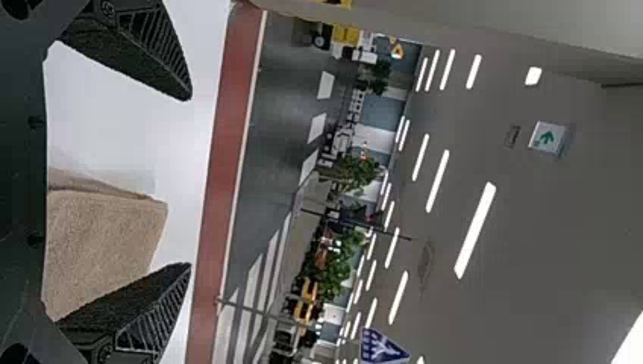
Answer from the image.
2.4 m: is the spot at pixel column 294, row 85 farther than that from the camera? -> yes
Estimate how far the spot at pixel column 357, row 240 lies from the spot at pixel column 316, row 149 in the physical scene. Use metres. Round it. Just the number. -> 4.7
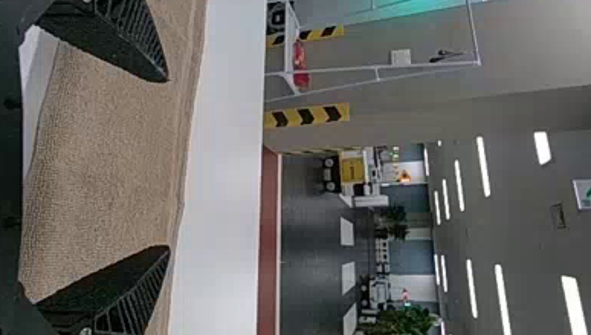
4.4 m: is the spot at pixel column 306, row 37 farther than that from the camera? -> no
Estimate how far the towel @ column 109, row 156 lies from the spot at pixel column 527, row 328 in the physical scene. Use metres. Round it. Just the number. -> 5.7
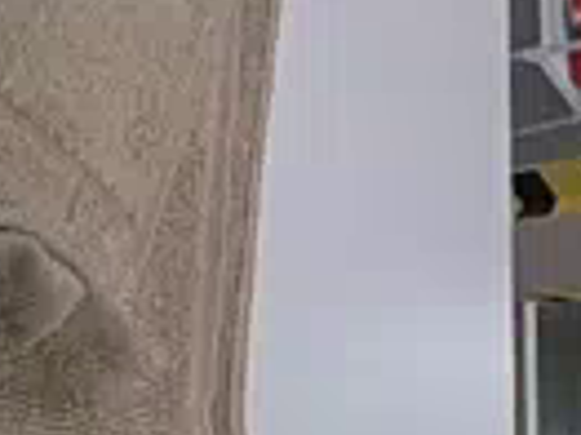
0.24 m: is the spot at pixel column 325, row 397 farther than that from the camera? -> yes
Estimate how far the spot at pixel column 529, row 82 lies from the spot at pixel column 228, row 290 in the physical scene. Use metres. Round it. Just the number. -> 2.1
